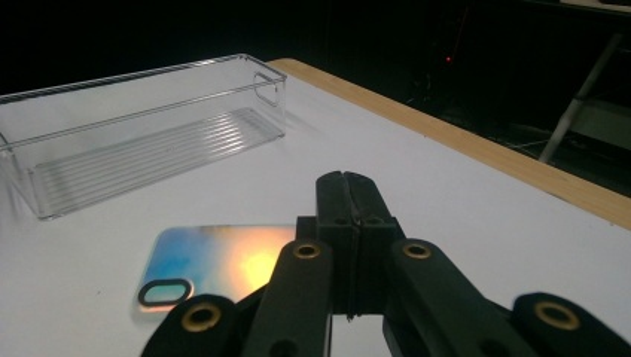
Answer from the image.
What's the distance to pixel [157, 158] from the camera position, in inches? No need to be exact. 14 inches
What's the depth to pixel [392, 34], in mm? 1418 millimetres
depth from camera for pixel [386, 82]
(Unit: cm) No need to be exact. 155 centimetres
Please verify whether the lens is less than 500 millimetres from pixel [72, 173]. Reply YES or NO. YES
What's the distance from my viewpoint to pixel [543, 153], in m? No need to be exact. 1.43 metres
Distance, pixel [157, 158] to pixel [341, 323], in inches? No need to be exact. 10 inches
